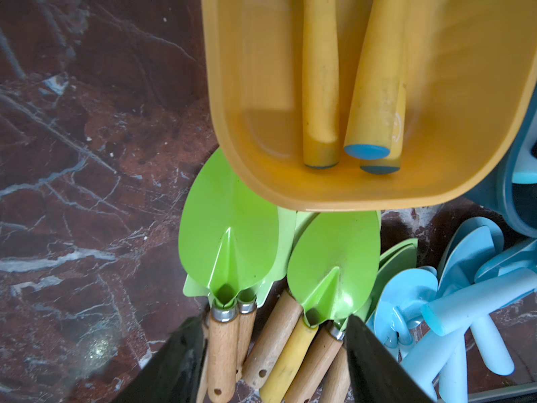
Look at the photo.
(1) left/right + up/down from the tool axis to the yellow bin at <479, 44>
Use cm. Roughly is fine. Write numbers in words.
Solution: Right by thirteen centimetres, up by eleven centimetres.
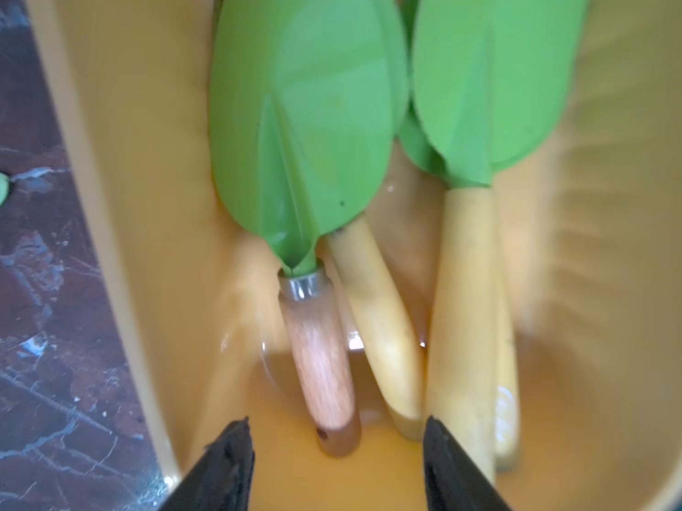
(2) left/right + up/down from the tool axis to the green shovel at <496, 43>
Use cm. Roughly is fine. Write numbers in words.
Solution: Right by six centimetres, up by ten centimetres.
